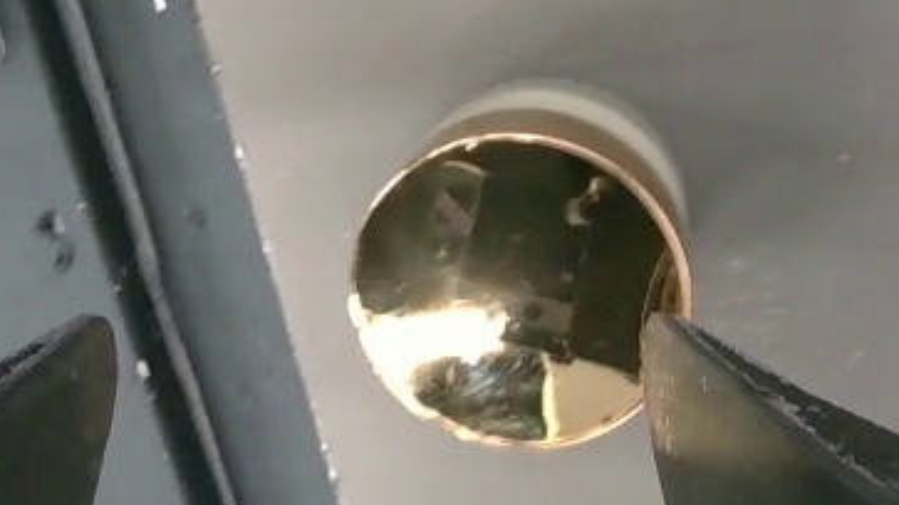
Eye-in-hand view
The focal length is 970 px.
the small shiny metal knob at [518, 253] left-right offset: Right by 2.2 centimeters
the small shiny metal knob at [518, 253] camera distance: 15.4 centimeters
